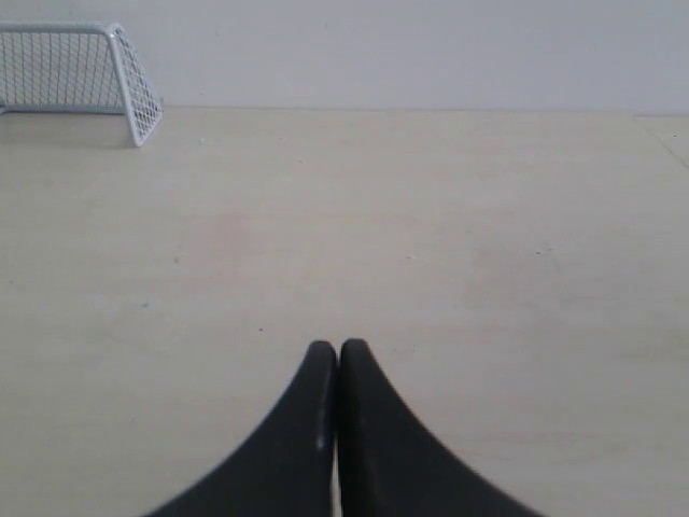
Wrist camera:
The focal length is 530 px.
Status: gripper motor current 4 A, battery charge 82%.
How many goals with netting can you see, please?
One
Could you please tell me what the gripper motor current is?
The gripper motor current is 4 A.
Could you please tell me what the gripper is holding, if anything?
Nothing
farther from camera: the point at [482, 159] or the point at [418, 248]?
The point at [482, 159].
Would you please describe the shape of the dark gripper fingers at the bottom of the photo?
Long and tapered
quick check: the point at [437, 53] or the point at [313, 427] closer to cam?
The point at [313, 427].
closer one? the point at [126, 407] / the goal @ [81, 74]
The point at [126, 407].
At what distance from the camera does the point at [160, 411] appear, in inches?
11.8 inches.
